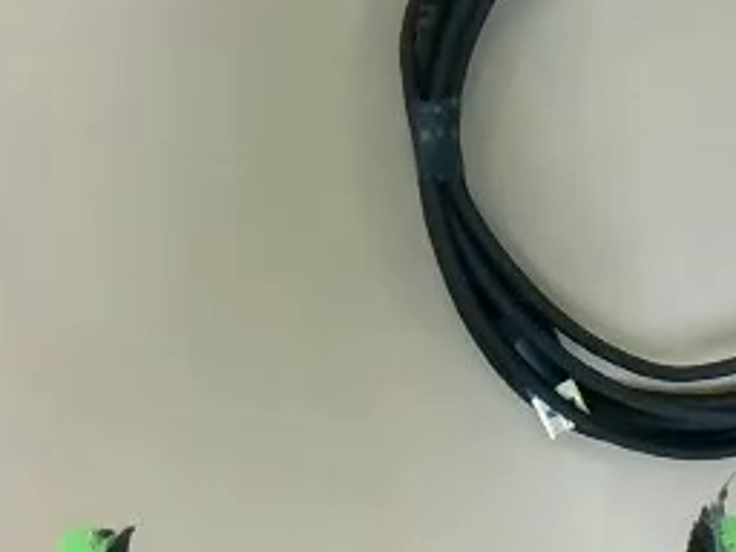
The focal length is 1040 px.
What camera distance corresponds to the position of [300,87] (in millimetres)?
266

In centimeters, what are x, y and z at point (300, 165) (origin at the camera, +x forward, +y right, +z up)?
(26.8, -1.8, 2.9)

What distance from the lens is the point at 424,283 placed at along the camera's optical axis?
0.885ft

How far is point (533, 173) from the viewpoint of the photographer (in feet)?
0.868

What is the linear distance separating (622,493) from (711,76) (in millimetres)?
115

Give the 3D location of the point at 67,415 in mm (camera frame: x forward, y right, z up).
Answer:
(280, -84, -39)

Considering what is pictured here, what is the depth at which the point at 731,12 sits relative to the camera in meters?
0.256

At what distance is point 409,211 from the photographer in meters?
0.268

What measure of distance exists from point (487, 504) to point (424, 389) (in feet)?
0.120

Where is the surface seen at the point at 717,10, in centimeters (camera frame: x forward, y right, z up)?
(25.7, 9.1, 7.0)

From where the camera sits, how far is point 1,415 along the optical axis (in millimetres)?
281

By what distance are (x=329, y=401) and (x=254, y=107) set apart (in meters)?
0.080

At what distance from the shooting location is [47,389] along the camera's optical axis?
0.917ft

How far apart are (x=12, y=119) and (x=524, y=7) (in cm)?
14.0

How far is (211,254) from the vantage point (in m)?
0.272

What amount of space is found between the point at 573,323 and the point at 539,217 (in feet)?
0.096

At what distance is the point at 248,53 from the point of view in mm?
265

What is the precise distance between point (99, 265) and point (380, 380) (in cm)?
8.2
